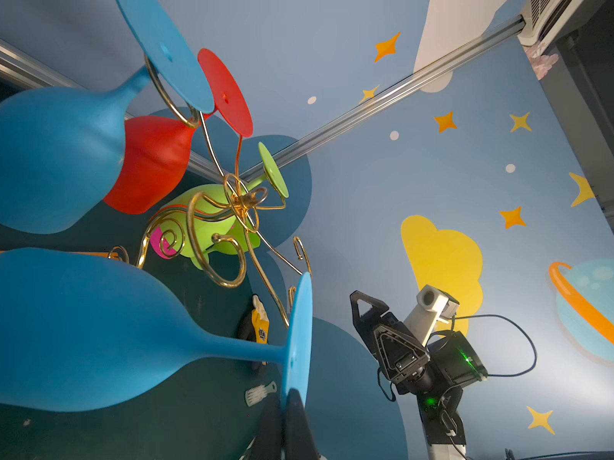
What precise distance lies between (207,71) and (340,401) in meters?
0.902

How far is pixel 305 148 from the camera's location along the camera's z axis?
87.6cm

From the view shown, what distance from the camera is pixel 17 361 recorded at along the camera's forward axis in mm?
89

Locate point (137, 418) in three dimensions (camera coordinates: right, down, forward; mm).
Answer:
(-262, 273, 356)

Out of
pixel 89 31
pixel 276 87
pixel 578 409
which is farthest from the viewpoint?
pixel 578 409

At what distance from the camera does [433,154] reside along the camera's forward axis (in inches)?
31.40

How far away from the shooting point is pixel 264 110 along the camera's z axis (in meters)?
0.670

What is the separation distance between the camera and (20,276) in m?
0.101

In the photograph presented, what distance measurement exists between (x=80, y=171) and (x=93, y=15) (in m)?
0.333

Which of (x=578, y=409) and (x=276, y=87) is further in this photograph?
(x=578, y=409)

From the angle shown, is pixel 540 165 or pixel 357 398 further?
pixel 357 398

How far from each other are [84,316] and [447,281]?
83.5 centimetres

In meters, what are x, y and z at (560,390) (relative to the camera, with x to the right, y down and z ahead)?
(0.634, 0.378, 0.689)

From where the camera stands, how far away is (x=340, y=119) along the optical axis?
84.2cm

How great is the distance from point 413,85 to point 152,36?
2.656 ft

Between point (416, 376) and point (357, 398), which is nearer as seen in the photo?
point (416, 376)

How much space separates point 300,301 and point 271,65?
557mm

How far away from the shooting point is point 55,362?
92 millimetres

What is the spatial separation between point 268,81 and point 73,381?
61.2cm

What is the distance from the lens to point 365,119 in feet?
2.793

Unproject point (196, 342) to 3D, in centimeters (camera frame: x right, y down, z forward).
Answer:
(-5.1, 4.8, 11.1)

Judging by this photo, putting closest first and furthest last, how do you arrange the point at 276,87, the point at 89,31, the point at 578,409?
the point at 89,31, the point at 276,87, the point at 578,409

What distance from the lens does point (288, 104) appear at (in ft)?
2.260
